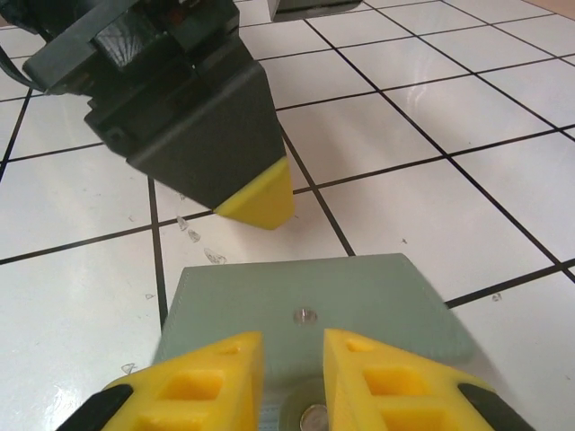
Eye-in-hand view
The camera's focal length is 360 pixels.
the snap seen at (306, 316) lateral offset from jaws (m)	0.005 to the right
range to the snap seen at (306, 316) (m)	0.135
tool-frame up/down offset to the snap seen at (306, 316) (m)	0.021 down
